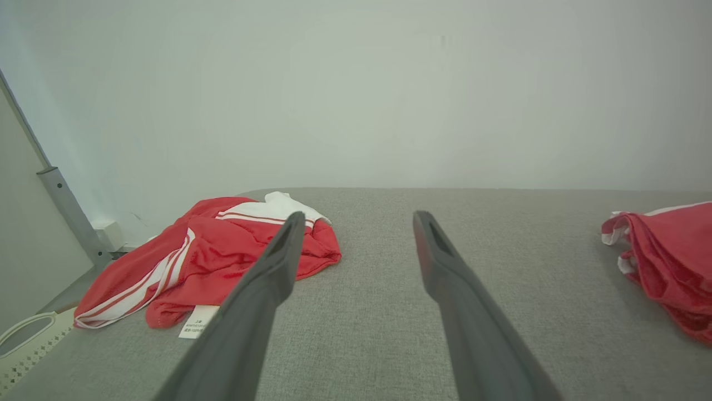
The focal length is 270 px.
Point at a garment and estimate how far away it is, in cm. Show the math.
Location: (179, 273)
Edges: (81, 301), (321, 214)
Size in the image = √((321 − 81)² + (301 − 214)²) = 255 px
Actual size ≈ 28.3 cm
Depth = focal length × actual size / size in the image = 270 × 28.3 / 255 = 30.0 cm
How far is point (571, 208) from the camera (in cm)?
38.0
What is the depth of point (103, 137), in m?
0.678
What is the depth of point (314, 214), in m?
0.348
